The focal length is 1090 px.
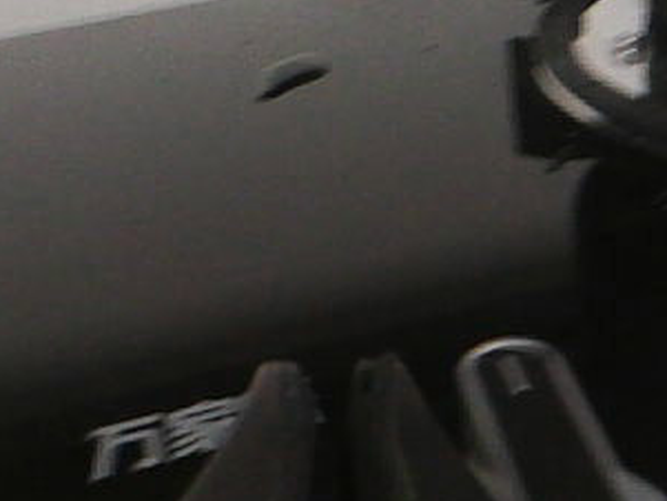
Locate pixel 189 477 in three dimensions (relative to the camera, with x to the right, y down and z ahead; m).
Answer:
(-0.029, 0.045, 0.225)

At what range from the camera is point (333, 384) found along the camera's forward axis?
24.2 centimetres

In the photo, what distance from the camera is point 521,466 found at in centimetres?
15.4

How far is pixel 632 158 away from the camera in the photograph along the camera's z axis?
304 mm

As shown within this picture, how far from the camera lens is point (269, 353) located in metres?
0.256

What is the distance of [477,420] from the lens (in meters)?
0.165

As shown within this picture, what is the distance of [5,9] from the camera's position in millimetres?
500

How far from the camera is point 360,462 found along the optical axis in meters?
0.098

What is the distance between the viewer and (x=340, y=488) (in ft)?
0.342

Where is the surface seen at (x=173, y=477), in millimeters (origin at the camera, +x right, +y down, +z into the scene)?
(-32, 45, 226)

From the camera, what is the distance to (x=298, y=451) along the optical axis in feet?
0.305
